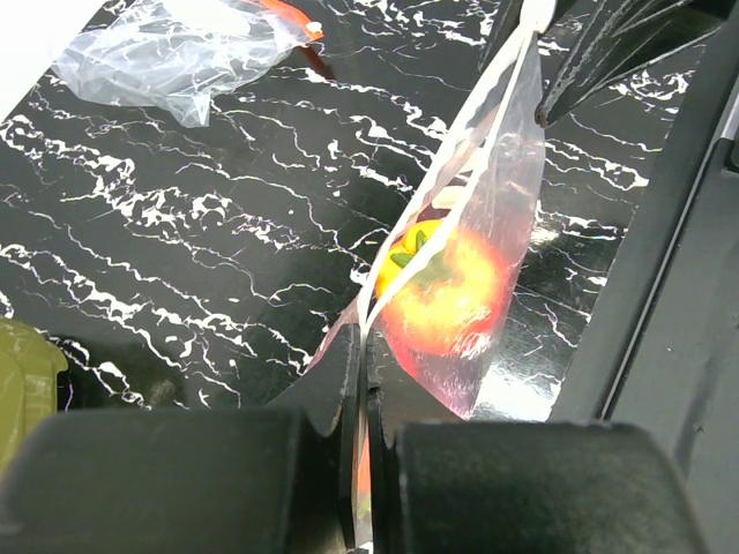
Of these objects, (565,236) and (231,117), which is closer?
(565,236)

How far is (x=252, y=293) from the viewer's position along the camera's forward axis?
0.425 m

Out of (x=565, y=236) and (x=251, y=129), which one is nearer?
(x=565, y=236)

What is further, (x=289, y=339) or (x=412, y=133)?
(x=412, y=133)

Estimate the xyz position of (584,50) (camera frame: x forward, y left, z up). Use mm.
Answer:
(166, -80, 86)

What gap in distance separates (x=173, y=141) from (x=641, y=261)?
0.488m

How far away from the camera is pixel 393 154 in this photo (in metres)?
0.452

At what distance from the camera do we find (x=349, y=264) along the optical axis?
1.377 feet

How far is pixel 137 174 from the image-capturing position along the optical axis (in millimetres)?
494

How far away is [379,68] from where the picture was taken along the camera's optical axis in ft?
1.608

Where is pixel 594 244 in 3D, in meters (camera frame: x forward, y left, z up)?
(0.391, -0.195, 0.032)

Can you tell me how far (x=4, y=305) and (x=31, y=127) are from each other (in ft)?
0.751

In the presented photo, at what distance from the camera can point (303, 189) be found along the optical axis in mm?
454

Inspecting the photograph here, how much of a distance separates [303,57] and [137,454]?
0.555m

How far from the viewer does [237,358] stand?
406 millimetres

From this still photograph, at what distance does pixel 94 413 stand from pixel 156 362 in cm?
42.9

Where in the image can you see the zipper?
[492, 134]

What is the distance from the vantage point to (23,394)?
1.175 feet
